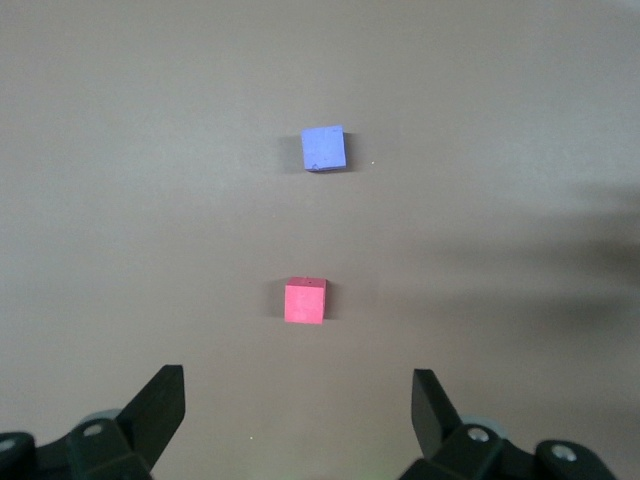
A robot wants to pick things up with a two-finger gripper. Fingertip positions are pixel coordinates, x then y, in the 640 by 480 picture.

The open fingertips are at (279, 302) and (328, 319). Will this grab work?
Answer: Yes

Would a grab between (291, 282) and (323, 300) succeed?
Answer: No

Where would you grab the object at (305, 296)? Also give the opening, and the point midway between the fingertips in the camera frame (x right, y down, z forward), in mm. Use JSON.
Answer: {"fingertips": [[281, 297], [331, 299]], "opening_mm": 81, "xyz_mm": [-27, 88, 628]}

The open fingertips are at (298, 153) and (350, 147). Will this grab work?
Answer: Yes

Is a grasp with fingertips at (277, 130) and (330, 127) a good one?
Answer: No

